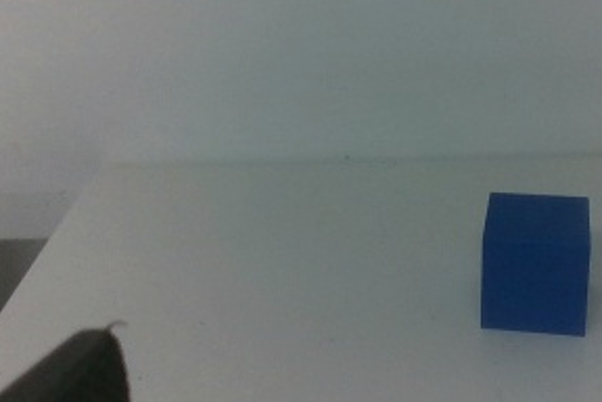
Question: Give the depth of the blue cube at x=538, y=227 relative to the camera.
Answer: Depth: 18.0 inches.

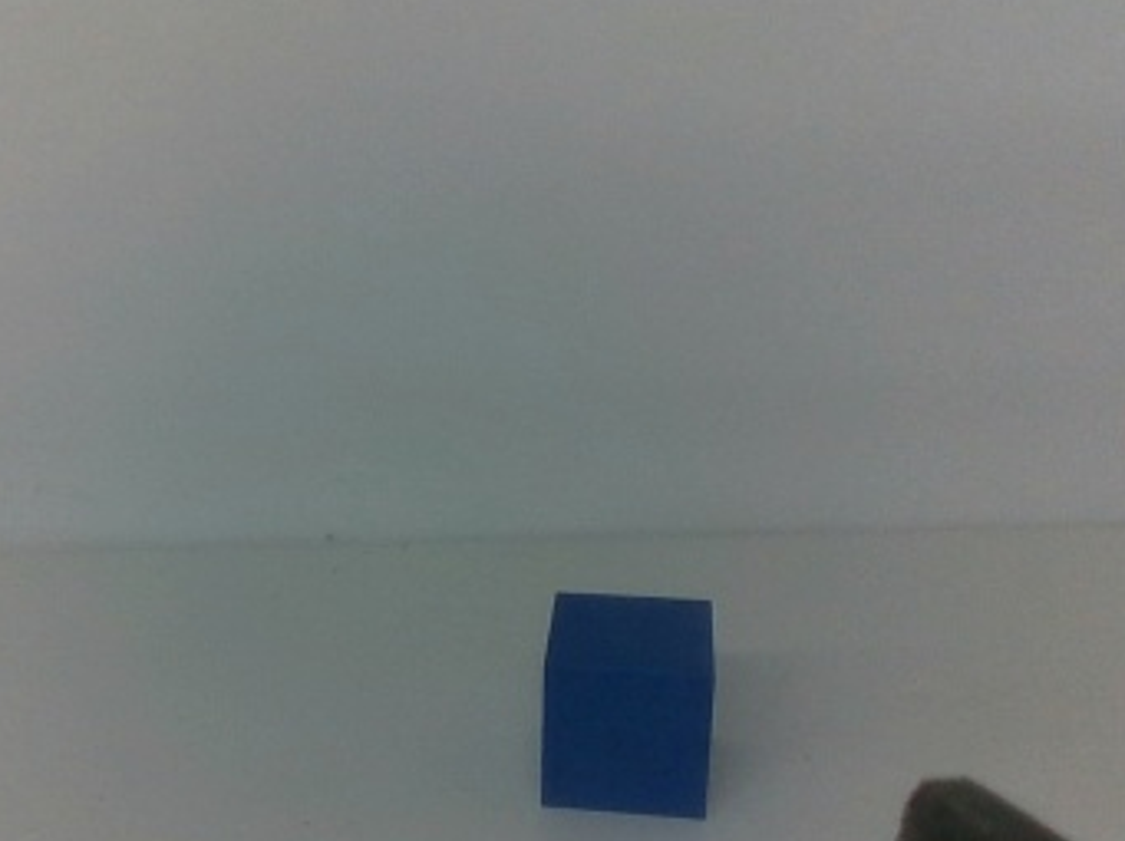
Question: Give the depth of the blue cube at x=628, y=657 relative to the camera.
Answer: Depth: 17.8 inches.

